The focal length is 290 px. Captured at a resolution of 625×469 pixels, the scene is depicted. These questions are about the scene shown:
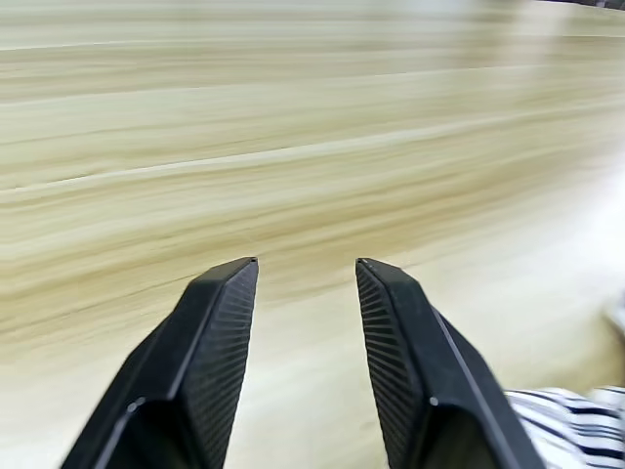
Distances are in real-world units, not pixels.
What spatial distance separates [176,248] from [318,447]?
0.445 ft

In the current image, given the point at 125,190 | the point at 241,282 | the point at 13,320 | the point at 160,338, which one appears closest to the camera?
the point at 160,338

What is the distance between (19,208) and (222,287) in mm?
207

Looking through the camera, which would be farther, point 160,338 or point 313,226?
point 313,226

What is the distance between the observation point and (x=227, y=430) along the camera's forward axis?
2.82 inches

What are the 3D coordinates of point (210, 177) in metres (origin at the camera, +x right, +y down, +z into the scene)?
(-0.080, -0.057, 0.225)

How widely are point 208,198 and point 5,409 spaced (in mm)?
150

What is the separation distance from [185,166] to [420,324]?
0.223 meters

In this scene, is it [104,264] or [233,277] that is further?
[104,264]

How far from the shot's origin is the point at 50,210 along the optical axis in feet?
0.622

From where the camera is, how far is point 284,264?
0.186 m

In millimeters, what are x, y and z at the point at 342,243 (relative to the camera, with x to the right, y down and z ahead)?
(19, -6, 202)

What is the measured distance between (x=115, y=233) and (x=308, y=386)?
15.0cm

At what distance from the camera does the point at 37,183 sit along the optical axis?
20.2 cm

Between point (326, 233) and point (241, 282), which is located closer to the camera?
point (241, 282)

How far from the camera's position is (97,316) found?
0.504ft

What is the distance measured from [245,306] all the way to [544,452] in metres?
0.151

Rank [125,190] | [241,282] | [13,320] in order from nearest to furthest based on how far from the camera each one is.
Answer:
[241,282]
[13,320]
[125,190]

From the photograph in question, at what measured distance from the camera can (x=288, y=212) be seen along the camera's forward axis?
21.4cm

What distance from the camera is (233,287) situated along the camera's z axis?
0.249ft

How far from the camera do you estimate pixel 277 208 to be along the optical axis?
21.4 cm

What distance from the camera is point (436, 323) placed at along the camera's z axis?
63mm

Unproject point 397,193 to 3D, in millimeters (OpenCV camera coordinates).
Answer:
(68, -48, 240)
